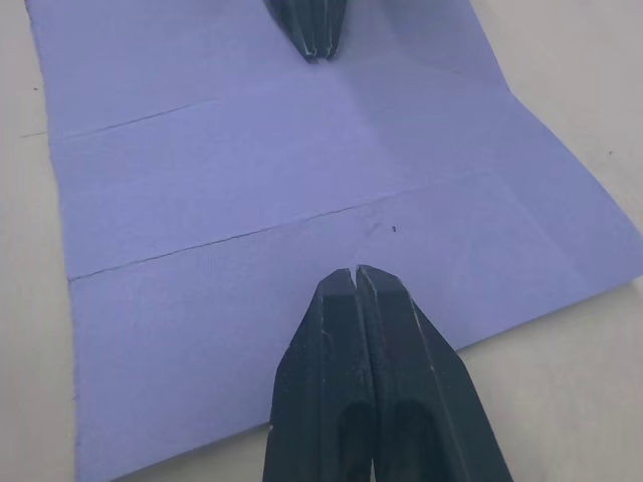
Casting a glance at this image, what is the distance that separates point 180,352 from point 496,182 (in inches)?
4.01

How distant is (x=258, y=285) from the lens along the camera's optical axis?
102mm

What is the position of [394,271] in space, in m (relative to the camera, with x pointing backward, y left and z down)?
(-0.108, -0.020, 0.009)

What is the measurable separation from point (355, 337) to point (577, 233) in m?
0.082

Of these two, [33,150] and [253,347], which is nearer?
[253,347]

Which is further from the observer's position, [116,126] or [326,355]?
[116,126]

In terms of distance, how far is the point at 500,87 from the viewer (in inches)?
5.75

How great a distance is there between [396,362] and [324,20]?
0.129 m

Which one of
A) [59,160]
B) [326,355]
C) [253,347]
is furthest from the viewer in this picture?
[59,160]

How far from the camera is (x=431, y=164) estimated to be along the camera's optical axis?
0.124 m

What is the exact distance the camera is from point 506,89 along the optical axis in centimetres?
14.5

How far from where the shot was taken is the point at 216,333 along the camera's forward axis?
94 millimetres

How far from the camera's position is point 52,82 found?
13.8cm

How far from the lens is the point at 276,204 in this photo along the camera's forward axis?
11.4 centimetres

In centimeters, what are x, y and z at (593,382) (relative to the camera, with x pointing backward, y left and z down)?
(-10.2, -7.2, 3.8)

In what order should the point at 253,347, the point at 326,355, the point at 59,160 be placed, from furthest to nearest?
the point at 59,160 > the point at 253,347 > the point at 326,355

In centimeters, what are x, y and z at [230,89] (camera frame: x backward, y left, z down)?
(-13.6, 3.2, -5.1)

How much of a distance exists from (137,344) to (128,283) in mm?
17

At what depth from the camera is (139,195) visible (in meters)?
0.113

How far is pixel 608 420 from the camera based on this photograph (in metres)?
0.097

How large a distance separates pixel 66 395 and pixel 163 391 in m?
0.025

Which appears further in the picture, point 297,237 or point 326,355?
point 297,237

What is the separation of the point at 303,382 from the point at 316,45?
125 millimetres
